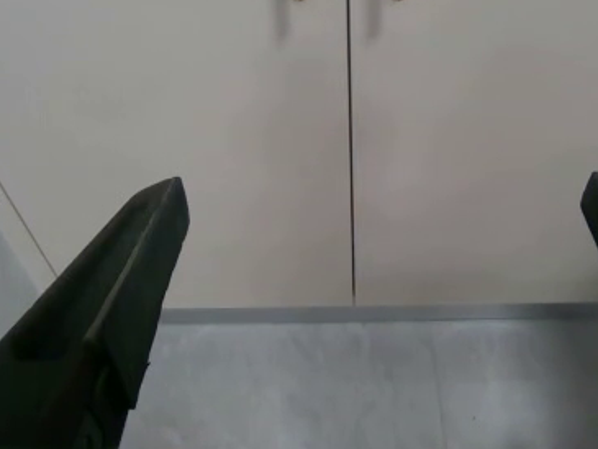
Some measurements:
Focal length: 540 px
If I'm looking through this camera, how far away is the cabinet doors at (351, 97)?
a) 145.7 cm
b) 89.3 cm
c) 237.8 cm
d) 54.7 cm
d)
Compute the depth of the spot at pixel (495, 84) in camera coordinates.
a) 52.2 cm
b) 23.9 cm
a)
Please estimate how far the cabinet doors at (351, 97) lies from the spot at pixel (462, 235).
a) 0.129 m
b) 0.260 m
b)
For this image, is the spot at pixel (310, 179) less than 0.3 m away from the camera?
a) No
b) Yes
a)
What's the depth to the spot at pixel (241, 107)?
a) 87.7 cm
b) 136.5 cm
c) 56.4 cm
c)
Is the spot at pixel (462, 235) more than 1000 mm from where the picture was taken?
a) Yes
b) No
b)
